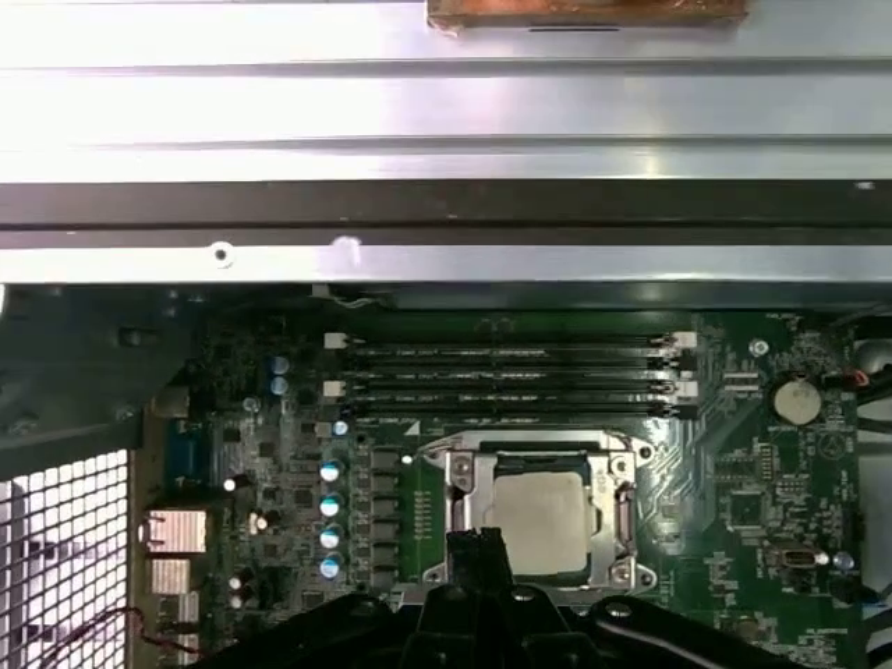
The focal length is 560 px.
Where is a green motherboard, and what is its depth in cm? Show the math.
Pixel: (329, 407)
Opposite edges: (207, 478), (856, 490)
Span in the image = √((856 - 207)² + (490 - 478)²) = 649 px
Actual span ≈ 29.0 cm
Distance = focal length × actual span / span in the image = 560 × 29.0 / 649 = 25.0 cm
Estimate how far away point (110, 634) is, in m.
0.200
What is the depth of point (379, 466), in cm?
24.0
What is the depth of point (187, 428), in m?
0.245
